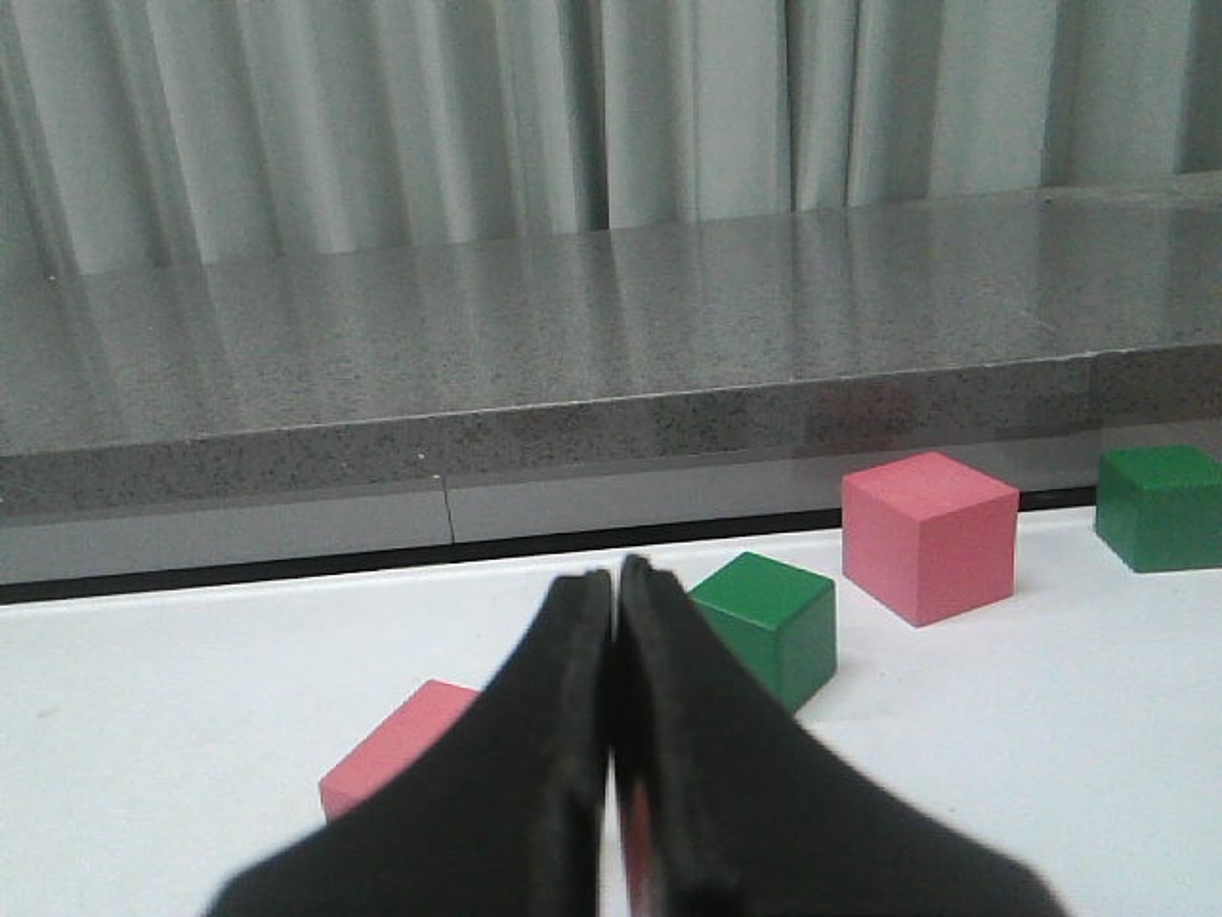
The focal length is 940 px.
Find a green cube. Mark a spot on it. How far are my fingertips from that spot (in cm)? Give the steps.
Where the fingertips would meet: pixel (609, 687), depth ≈ 11.6 cm
Green cube: pixel (768, 625), depth ≈ 38.8 cm
Forward = object depth - fingertip depth = 38.8 - 11.6 = 27.2 cm
Right of the fingertips ≈ 6.5 cm
Down from the fingertips ≈ 5.2 cm
Total distance = √(forward² + right² + down²) = √(27.2² + 6.5² + 5.2²) = 28.4 cm
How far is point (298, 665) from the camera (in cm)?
47.8
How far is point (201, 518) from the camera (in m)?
0.557
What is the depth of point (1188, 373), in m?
0.527
